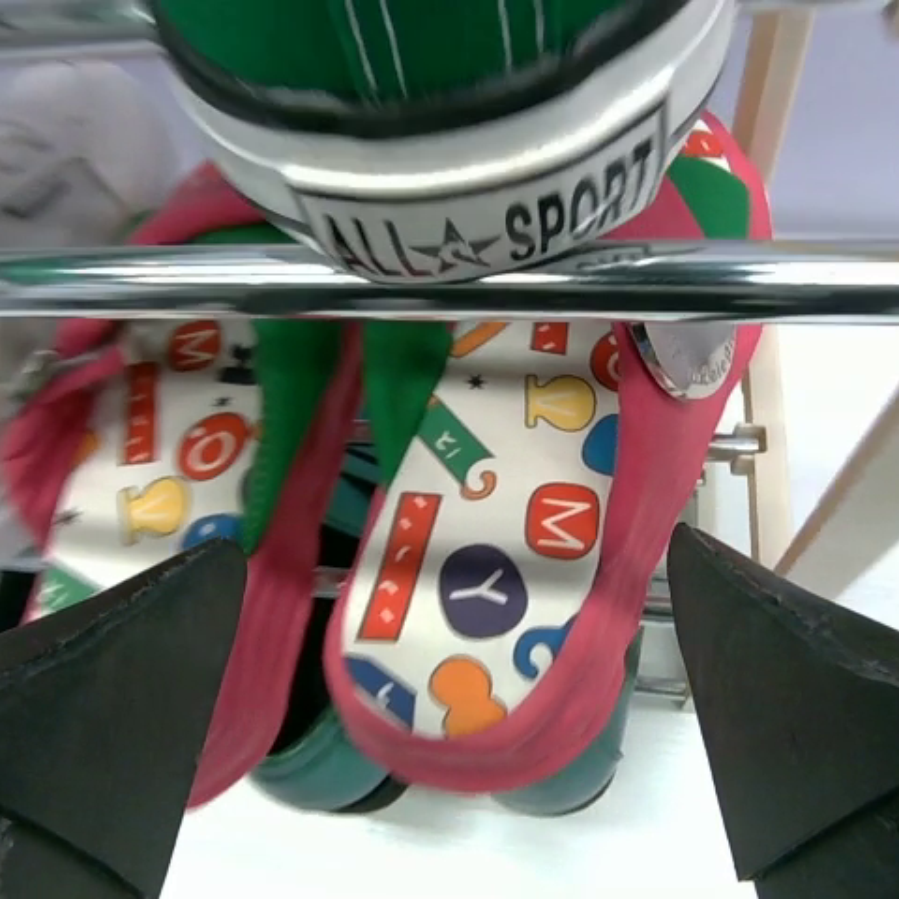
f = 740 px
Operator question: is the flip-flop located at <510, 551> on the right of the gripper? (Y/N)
Y
